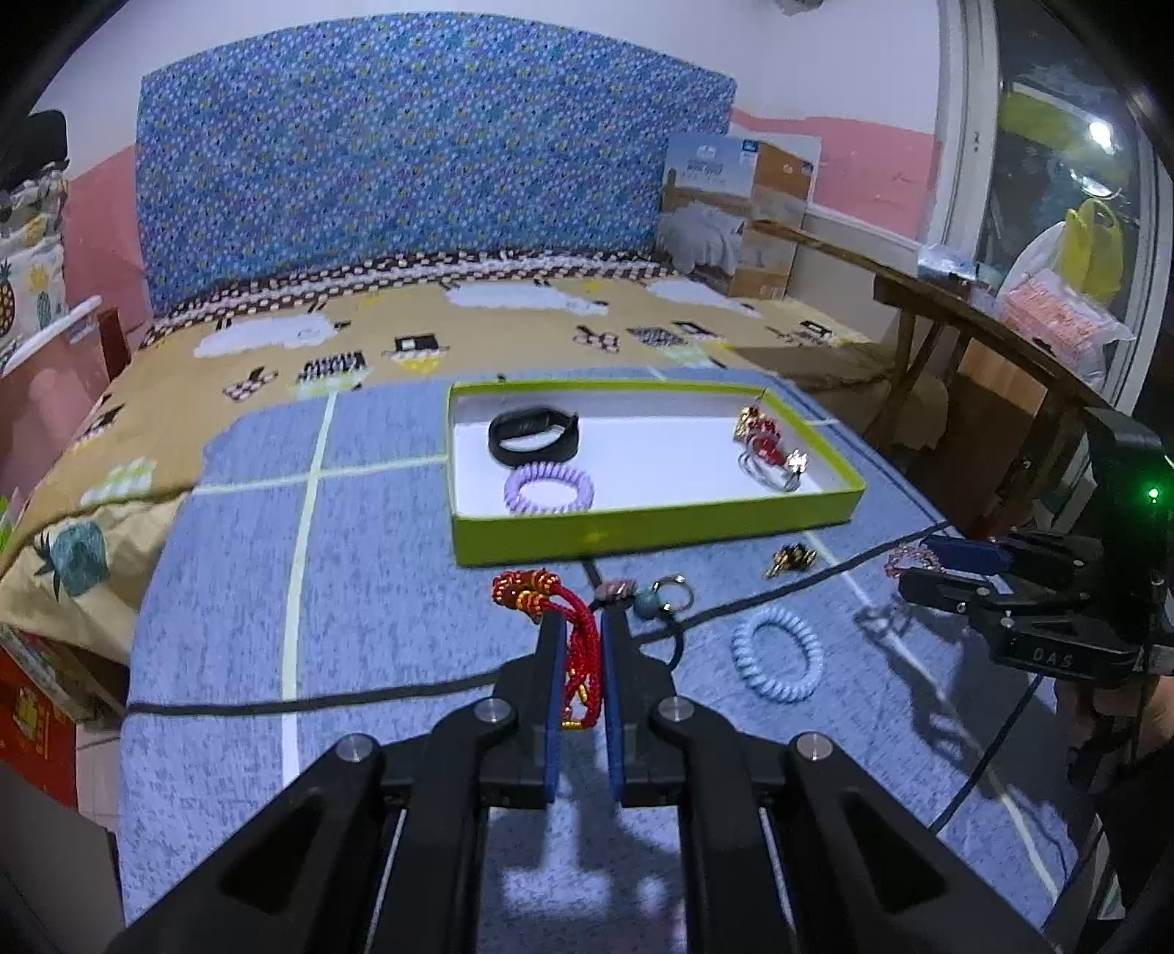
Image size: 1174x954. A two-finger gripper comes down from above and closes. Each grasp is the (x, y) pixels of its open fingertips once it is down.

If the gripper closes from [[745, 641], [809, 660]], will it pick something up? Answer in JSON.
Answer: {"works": false, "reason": "too_narrow"}

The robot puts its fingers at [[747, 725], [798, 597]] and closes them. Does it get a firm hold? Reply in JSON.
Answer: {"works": true}

